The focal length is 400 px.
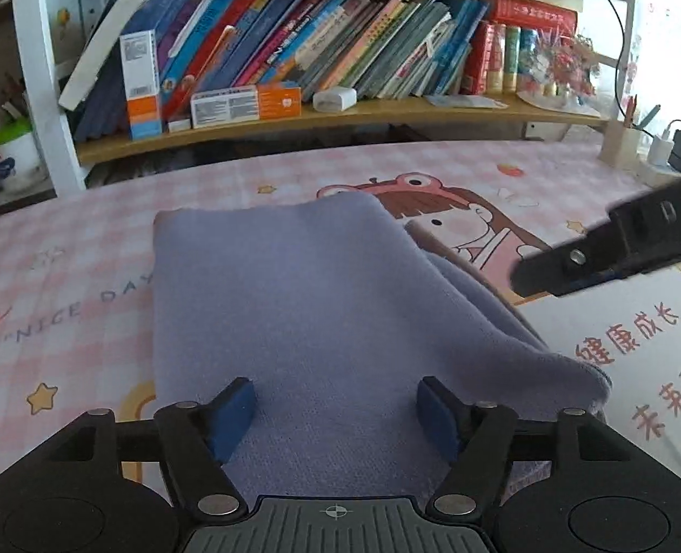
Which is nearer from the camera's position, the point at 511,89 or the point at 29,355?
the point at 29,355

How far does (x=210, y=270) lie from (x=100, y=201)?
1.024 ft

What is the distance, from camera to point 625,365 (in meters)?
0.221

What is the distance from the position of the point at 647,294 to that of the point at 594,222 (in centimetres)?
12.3

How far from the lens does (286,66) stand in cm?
51.2

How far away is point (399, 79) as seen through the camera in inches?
22.35

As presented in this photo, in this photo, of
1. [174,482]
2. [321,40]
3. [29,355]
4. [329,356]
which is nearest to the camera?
[174,482]

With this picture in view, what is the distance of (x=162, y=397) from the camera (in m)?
0.151

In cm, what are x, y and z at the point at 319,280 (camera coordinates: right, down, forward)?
(-1.0, 0.2, 20.1)

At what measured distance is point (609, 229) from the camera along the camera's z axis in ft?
0.408

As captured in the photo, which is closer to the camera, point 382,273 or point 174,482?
point 174,482

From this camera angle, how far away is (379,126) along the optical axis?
0.788m

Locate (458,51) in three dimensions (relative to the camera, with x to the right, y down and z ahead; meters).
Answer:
(0.189, -0.364, 0.556)

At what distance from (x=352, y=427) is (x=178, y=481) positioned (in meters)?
0.086

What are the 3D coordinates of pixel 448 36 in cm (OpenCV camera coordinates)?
(17.1, -38.1, 54.0)

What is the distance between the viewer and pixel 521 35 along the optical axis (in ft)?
2.031

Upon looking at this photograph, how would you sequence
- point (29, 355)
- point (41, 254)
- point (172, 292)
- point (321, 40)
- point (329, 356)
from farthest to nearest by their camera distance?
point (321, 40)
point (41, 254)
point (29, 355)
point (172, 292)
point (329, 356)

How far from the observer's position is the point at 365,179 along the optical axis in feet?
1.417

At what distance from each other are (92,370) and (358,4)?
56.8 centimetres

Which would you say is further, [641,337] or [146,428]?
[641,337]

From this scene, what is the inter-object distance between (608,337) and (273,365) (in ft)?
0.773

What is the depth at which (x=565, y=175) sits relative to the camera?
0.475 meters

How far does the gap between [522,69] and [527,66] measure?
0.018 m
